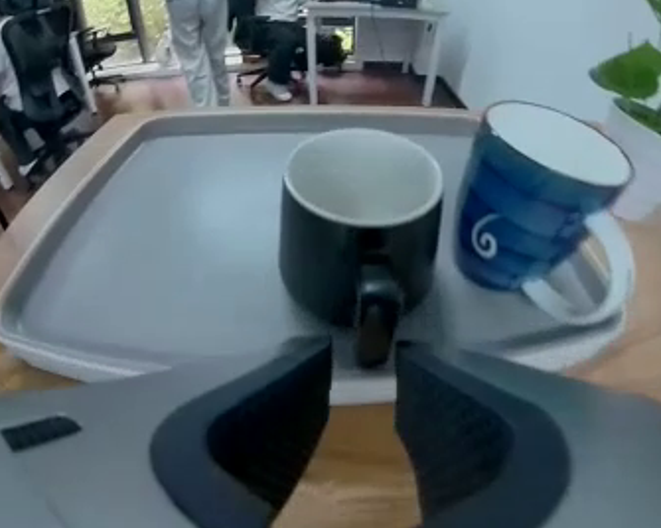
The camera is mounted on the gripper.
Where along the depth axis is the blue ceramic cup at 535,198, counting from the camera? Report lengths in millimetres.
=> 102 mm
How far does the camera sit from the grey rectangular tray at 105,270? Report lengths in millimetres.
=> 182 mm
Depth reading at the point at 555,355? Report lengths in millimetres.
=> 127 mm
I'm trying to figure out if the point at 484,129 or the point at 626,64 is closer to the camera. Which?
=> The point at 484,129
From where the camera stands, is the point at 367,446 or the point at 206,333 closer?
=> The point at 367,446
